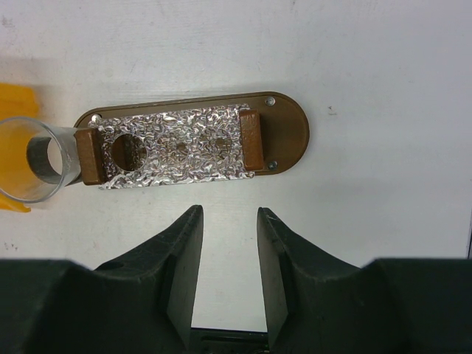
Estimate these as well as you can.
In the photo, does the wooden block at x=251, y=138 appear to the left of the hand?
No
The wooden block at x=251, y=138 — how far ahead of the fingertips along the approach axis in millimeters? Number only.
124
